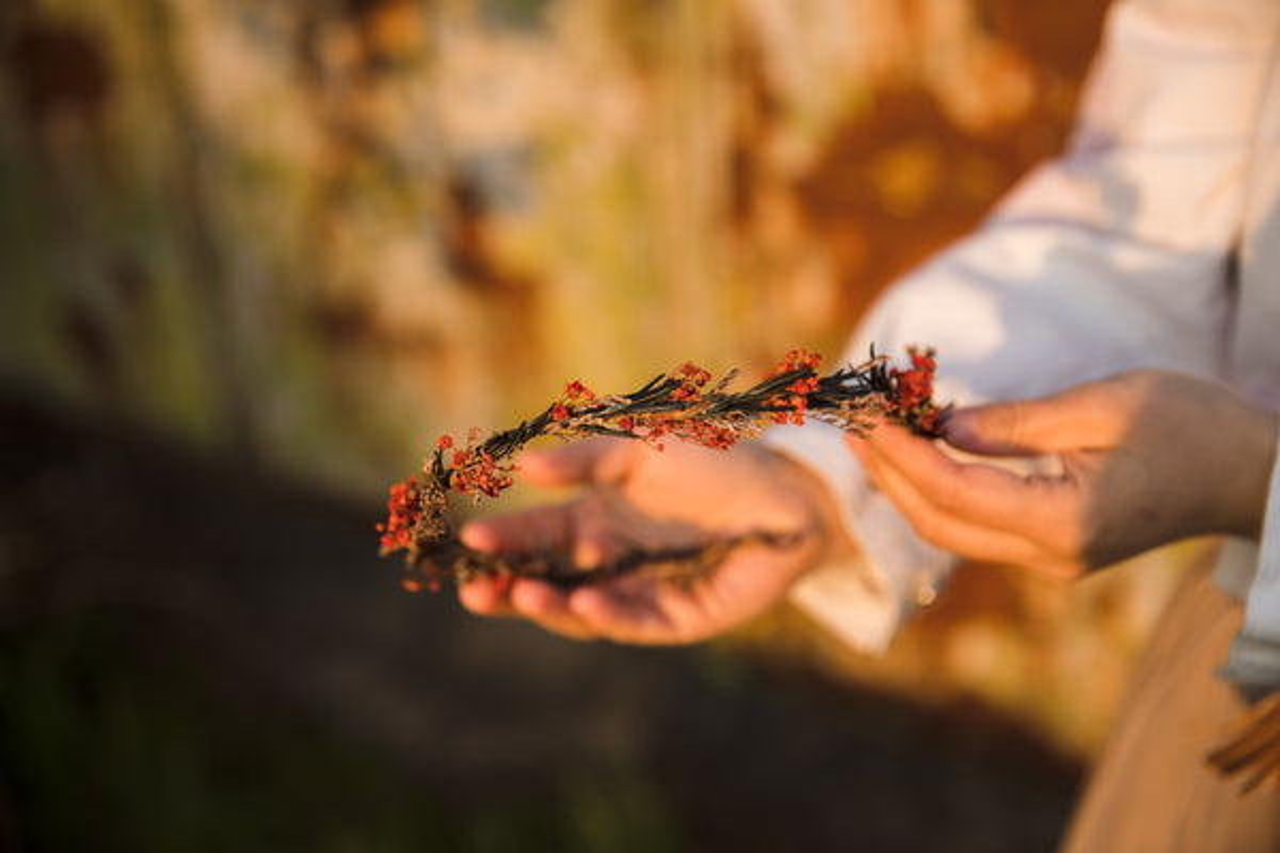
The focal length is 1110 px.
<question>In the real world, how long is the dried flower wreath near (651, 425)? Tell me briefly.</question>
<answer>The span of the dried flower wreath near (651, 425) along its longest direction is 0.190m.</answer>
